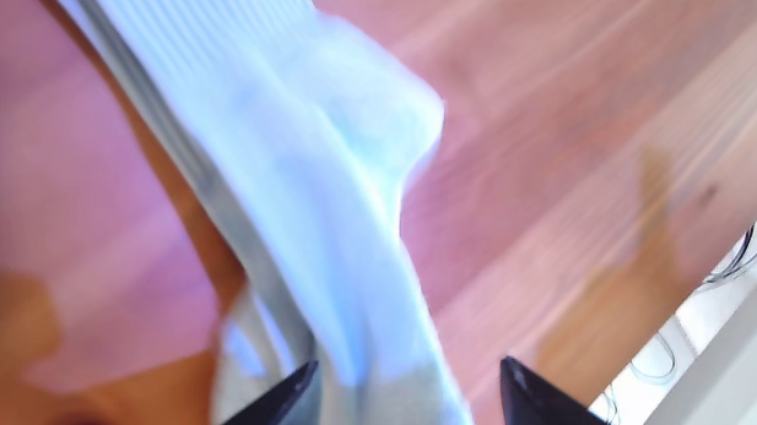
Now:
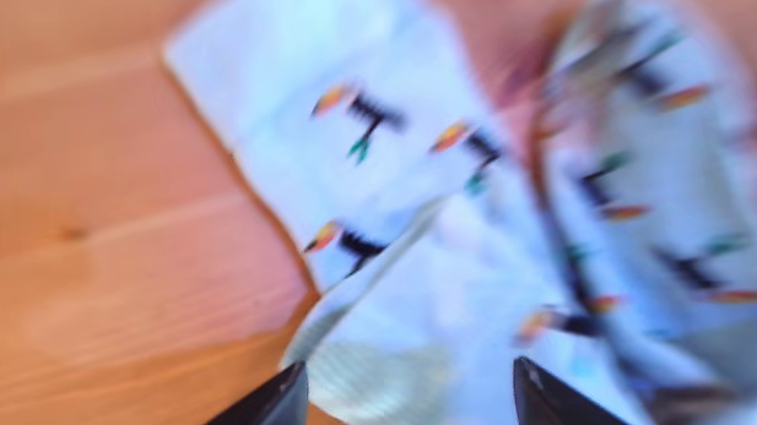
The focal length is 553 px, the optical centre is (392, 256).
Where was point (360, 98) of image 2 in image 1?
out of view
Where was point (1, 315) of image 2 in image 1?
out of view
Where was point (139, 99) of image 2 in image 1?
out of view
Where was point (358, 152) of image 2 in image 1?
out of view
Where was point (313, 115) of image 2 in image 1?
out of view
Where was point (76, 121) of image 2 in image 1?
out of view
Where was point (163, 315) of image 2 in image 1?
out of view
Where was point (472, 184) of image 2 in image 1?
out of view
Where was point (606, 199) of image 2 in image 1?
out of view
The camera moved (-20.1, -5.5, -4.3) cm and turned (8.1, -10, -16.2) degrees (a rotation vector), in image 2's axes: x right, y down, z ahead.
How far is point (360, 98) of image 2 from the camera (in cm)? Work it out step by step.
In image 1: out of view, so can't triangulate
Estimated depth ≈ 18.3 cm
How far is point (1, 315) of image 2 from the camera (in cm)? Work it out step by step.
In image 1: out of view, so can't triangulate
Estimated depth ≈ 16.3 cm
